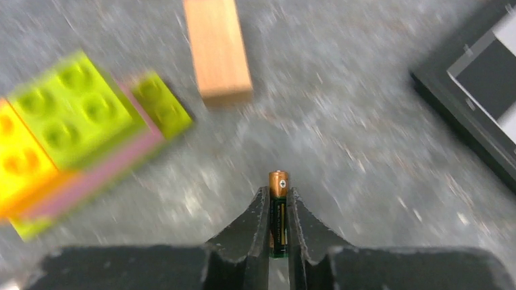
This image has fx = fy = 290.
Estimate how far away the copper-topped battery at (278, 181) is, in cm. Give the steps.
Real size ≈ 1.3 cm
Edges: (278, 170), (278, 197)
Apparent size = 197 - 170 = 27 px
Distance from the camera = focal length · real size / apparent size = 290 · 1.3 / 27 = 14.0 cm
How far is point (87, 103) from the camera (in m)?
0.10
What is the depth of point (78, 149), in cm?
10.4
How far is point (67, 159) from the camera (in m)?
0.10
